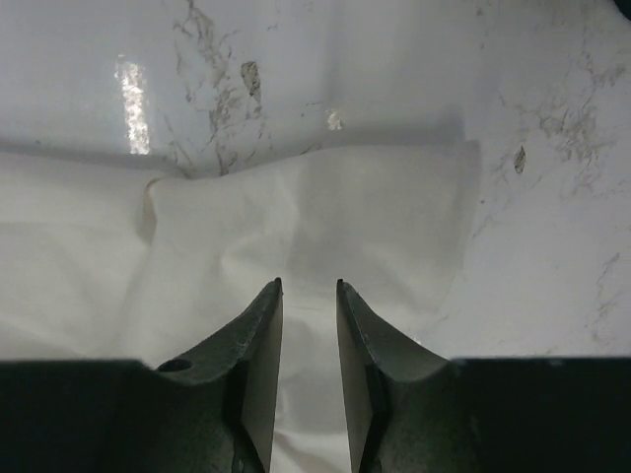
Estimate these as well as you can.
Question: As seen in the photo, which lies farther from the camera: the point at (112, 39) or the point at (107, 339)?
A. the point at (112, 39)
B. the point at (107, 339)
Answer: B.

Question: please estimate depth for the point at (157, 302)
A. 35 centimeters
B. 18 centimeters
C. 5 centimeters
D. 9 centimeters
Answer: B.

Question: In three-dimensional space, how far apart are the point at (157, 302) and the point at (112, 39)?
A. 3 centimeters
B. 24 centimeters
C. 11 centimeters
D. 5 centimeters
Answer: C.

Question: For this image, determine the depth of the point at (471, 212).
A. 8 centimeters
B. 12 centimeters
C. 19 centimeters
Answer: C.

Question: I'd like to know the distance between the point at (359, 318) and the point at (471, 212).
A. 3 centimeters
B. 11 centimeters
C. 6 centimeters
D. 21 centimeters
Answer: B.

